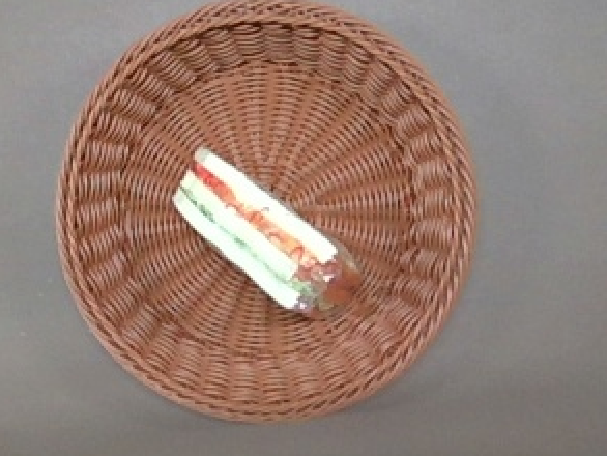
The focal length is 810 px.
Determine whether the woven round basket is wider than 200 mm.
A) No
B) Yes
B
How far is the woven round basket from where the picture was taken?
A) 216 mm
B) 356 mm
C) 131 mm
D) 588 mm
D
